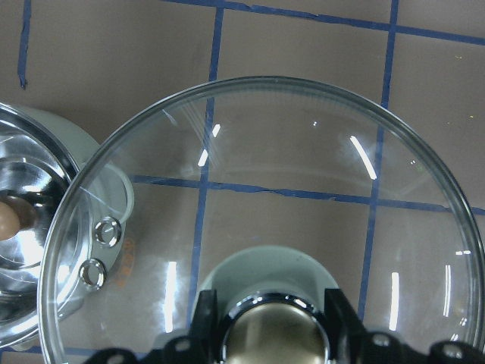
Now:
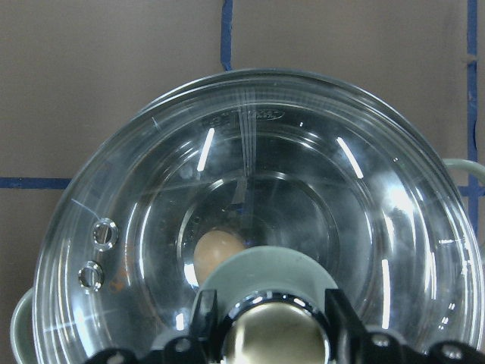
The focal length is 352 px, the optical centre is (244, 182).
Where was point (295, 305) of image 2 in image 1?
moved
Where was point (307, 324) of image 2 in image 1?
moved
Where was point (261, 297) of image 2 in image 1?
moved
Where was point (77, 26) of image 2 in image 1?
out of view
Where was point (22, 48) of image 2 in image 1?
out of view
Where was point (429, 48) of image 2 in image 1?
[178, 76]
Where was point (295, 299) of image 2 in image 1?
moved
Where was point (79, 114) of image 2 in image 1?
out of view
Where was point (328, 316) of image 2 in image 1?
on the gripper
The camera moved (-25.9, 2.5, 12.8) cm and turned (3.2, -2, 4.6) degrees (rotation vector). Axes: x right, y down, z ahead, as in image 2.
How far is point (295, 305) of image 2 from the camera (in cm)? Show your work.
In image 1: it moved, so can't triangulate
Depth by eye ≈ 13.5 cm
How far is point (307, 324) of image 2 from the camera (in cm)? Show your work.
In image 1: it moved, so can't triangulate
Depth by eye ≈ 13.2 cm
